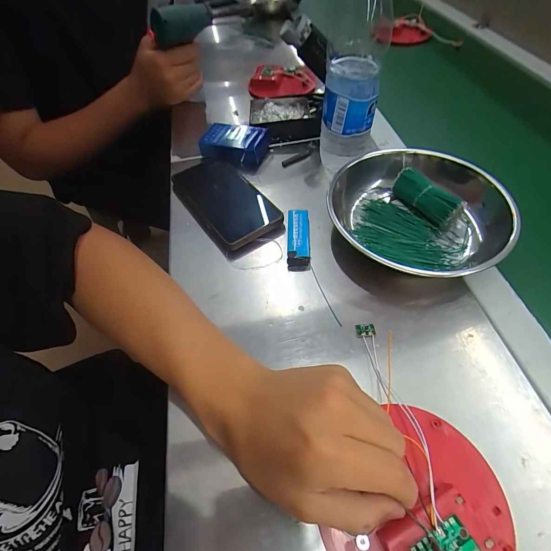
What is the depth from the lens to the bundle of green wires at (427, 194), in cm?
35.2
